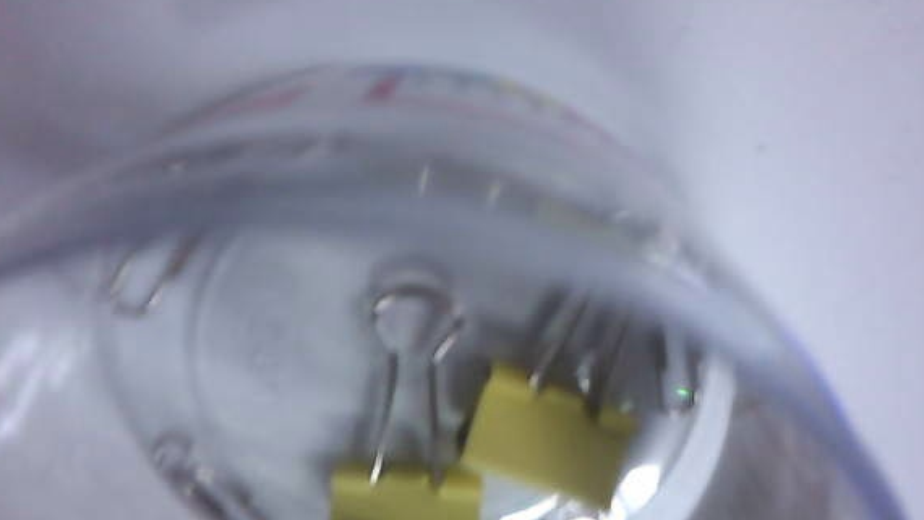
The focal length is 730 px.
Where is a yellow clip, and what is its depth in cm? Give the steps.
Location: (532, 436)
Endpoints: (475, 412), (621, 462)
Apparent size = √((621 - 475)² + (462 - 412)²) = 154 px
Actual size ≈ 2.4 cm
Depth = focal length · actual size / apparent size = 730 · 2.4 / 154 = 11.4 cm
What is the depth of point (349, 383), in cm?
12.2
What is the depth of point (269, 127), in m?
0.104
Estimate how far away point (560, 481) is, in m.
0.112
